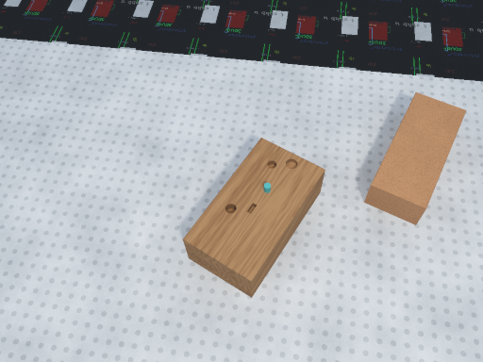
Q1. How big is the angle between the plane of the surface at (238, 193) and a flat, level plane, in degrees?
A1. Around 0 degrees.

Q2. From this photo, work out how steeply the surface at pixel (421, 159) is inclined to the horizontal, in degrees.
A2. Around 0 degrees.

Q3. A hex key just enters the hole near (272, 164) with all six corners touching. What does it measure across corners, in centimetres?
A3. Around 1 centimeter.

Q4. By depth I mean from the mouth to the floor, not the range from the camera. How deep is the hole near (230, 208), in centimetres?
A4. Around 1 centimeter.

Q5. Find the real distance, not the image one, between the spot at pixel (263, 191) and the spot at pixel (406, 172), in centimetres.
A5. Around 15 centimeters.

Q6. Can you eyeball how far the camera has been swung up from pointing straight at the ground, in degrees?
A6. Around 31 degrees.

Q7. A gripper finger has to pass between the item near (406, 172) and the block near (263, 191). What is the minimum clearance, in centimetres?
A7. Around 5 centimeters.

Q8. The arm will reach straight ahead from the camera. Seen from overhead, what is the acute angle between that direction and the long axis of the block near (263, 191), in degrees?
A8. Around 36 degrees.

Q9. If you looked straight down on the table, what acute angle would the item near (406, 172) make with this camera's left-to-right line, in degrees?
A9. Around 61 degrees.

